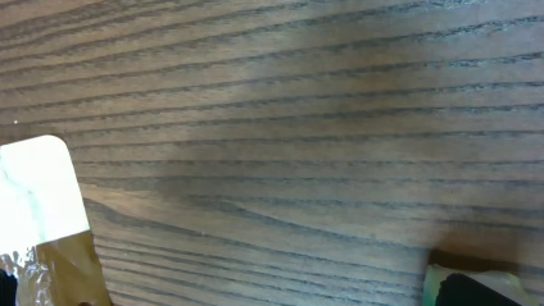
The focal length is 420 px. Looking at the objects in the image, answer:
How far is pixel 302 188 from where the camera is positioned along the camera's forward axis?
147 mm

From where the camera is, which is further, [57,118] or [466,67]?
[57,118]

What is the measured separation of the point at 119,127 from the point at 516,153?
13.7 centimetres

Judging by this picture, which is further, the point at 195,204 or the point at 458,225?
the point at 195,204

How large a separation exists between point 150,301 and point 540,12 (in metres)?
0.171

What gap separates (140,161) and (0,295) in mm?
81

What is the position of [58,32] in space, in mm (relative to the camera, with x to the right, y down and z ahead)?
(-86, -48, 158)

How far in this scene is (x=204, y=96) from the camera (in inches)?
5.87

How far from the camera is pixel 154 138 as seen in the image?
0.158 meters

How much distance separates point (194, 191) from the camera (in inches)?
6.22

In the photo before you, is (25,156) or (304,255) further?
(25,156)

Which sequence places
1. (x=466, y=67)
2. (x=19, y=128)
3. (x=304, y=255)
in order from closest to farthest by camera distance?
(x=466, y=67) → (x=304, y=255) → (x=19, y=128)

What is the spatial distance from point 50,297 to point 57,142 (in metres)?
0.075

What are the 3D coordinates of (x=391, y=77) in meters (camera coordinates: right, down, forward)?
(0.037, -0.024, 0.133)

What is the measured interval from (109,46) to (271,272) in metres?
0.106

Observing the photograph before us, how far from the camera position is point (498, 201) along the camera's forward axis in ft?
0.437

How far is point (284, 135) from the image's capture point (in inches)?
5.71

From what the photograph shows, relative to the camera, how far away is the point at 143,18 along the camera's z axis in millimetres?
149

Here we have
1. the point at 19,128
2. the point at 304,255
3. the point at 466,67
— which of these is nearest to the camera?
the point at 466,67

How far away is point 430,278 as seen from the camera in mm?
142

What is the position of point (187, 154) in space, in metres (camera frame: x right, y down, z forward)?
(-0.032, 0.000, 0.156)

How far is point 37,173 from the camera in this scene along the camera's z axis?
0.568 feet
